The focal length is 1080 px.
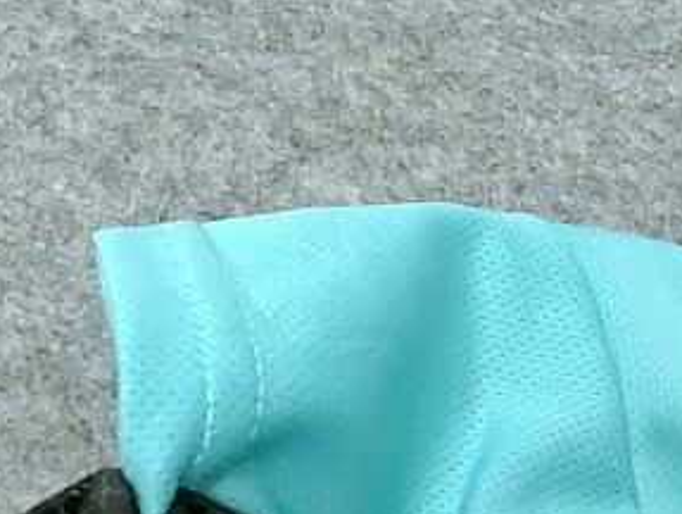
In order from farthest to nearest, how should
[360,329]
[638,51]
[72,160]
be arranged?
[638,51] > [72,160] > [360,329]

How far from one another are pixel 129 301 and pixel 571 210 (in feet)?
0.337

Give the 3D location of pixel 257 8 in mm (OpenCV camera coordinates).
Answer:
(-18, -53, 237)

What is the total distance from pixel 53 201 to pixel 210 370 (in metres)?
0.077

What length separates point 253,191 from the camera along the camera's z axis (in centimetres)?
20.5

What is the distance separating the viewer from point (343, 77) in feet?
0.744

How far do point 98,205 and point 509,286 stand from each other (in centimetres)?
7.9

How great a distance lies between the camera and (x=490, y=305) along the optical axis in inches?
6.38

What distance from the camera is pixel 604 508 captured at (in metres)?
0.153

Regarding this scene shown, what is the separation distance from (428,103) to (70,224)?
7.7 cm

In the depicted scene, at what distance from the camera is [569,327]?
0.163 metres

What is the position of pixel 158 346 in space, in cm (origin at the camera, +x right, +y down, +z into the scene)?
(-2.3, 1.1, 13.6)

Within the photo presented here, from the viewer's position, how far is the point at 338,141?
216 mm

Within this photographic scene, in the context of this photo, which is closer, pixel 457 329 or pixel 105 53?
pixel 457 329

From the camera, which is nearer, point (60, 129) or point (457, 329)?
point (457, 329)

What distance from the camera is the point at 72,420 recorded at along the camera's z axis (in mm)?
171

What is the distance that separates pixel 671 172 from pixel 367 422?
4.08 inches

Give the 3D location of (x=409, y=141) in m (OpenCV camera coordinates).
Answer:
(0.013, -0.022, 0.218)

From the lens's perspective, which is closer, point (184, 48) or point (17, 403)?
point (17, 403)

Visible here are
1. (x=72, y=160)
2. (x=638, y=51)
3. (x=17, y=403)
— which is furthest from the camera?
(x=638, y=51)

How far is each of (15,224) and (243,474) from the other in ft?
0.264

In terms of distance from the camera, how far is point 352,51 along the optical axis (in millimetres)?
232

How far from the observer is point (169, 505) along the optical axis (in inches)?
5.03
